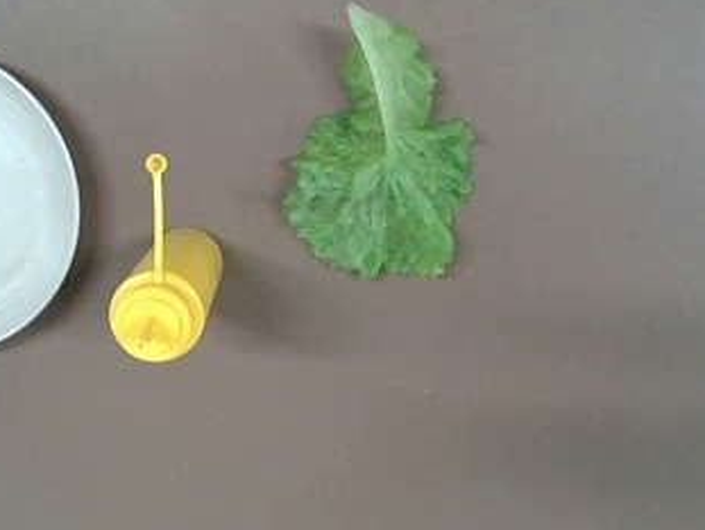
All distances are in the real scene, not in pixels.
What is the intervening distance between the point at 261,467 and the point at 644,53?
1.213 feet

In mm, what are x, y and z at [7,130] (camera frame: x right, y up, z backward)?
(-221, 86, -547)

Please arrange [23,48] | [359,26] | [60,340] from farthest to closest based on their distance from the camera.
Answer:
[60,340]
[23,48]
[359,26]

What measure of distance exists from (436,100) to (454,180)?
52 millimetres

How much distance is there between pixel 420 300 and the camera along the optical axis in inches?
22.99

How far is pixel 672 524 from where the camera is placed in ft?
2.034

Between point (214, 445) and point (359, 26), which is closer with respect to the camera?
point (359, 26)

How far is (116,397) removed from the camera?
591 millimetres

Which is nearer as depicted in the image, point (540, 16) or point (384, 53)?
point (384, 53)

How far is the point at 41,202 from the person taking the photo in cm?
55.6

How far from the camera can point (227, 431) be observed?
0.598 metres

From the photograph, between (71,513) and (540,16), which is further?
(71,513)

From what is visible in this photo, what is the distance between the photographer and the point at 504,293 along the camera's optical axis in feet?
1.917

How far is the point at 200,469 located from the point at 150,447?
0.038 metres

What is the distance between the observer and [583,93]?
56.0cm

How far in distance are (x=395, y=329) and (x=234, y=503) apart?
0.548 ft

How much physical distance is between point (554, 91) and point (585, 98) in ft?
0.067

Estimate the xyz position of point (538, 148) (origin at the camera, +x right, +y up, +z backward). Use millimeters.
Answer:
(118, 75, -566)

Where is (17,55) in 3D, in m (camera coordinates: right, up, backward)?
(-0.214, 0.133, -0.543)

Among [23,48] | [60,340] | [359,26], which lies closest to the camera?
[359,26]

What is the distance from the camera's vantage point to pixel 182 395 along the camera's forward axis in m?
0.592

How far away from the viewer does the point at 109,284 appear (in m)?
0.575

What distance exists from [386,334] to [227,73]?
199 millimetres
